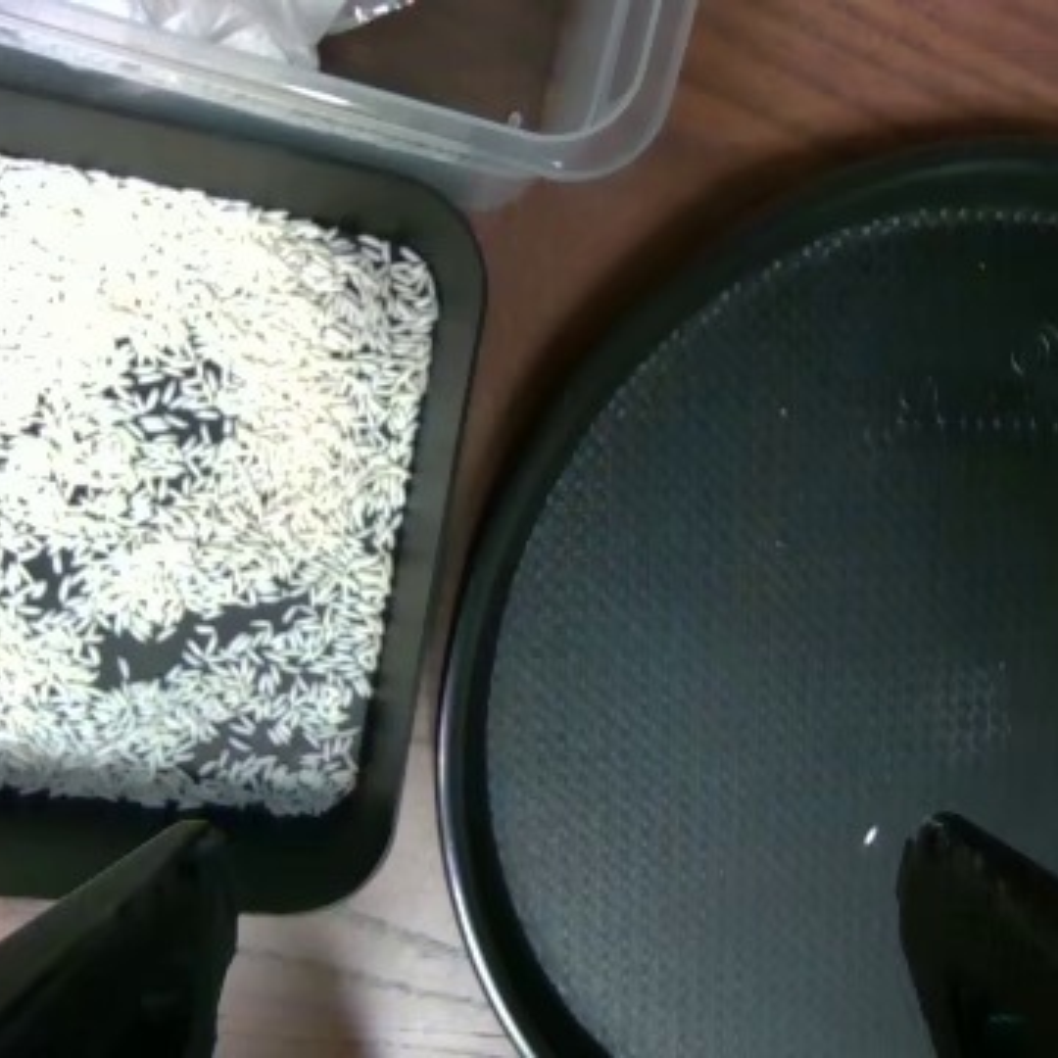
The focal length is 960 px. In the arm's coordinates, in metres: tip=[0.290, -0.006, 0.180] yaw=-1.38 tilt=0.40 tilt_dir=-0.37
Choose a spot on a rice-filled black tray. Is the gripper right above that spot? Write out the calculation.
Rice-filled black tray: pixel (257, 648)
Going straight down, the gripper lands at: (429, 574)
Offset right in the image: about -0.048 m
Offset up in the image: about -0.020 m
Image right, in the arm's axes = (cos(yaw), sin(yaw)) = (cos(-1.38), sin(-1.38)) = (0.190, -0.982)
Image up, in the arm's axes = (-sin(yaw), cos(yaw)) = (0.982, 0.190)
Move = offset right * image right + offset up * image up = -0.048 * (0.190, -0.982) + (-0.020) * (0.982, 0.190) = (-0.029, 0.043) m
Goal = tip + move = (0.290, -0.006) + (-0.029, 0.043) = (0.261, 0.037) m
Length of the move = sqrt((-0.029)^2 + 0.043^2) = 0.052 m
Lined up (within 0.02 m)? 0.052 >= 0.02, so no
